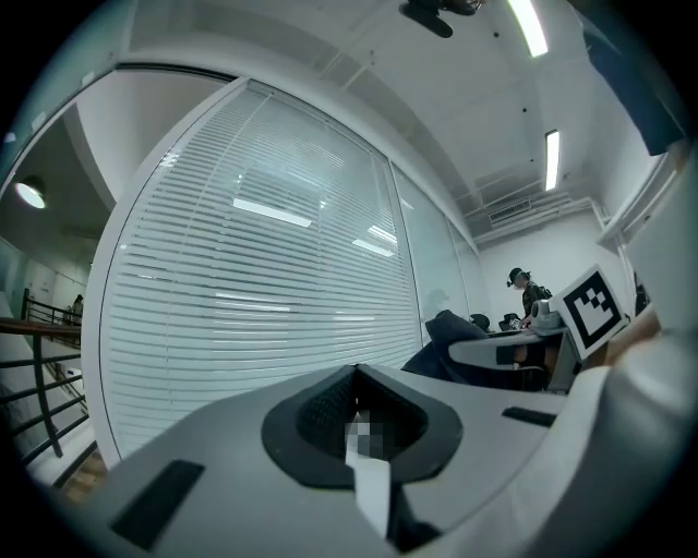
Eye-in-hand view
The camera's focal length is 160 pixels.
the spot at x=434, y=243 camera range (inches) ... 48
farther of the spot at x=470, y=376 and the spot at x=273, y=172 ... spot at x=273, y=172
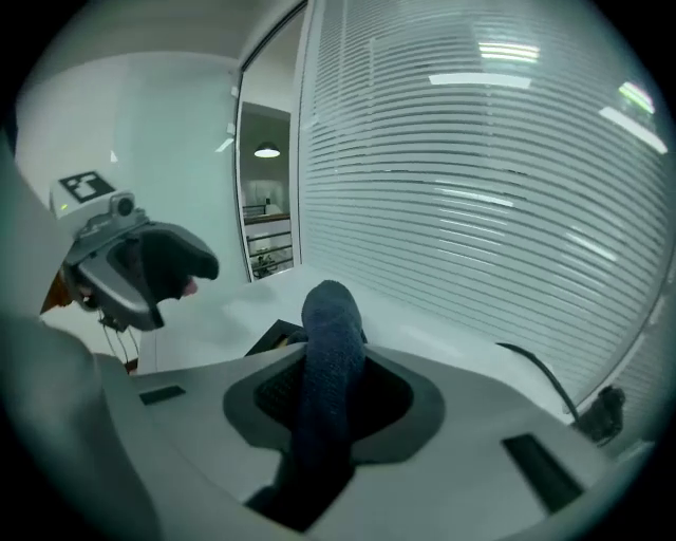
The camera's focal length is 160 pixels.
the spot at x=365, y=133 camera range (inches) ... 14
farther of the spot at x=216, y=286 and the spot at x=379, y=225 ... spot at x=216, y=286
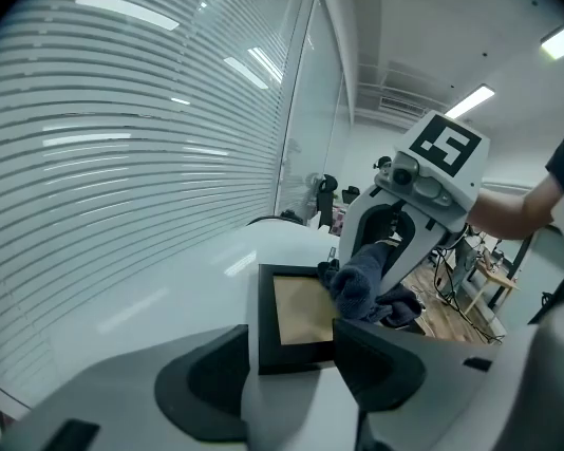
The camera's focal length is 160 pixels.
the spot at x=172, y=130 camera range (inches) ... 12
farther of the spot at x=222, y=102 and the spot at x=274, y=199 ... spot at x=274, y=199
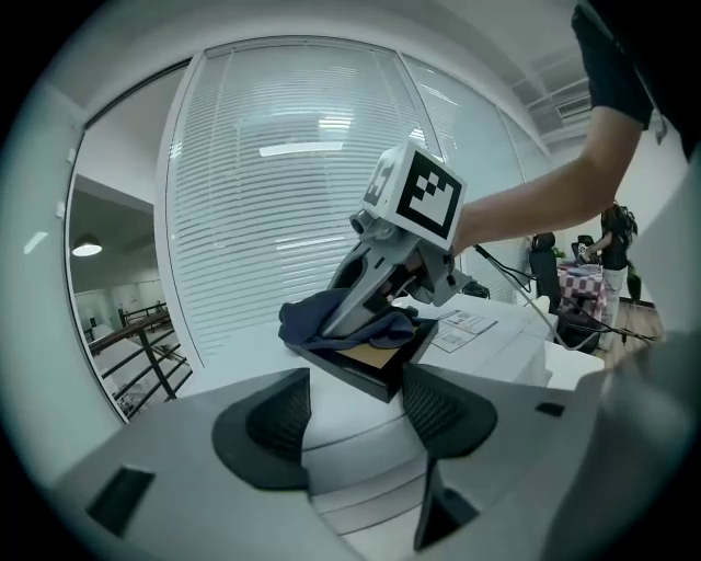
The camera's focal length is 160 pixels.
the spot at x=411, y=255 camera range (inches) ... 5
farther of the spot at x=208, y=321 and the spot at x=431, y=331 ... spot at x=208, y=321
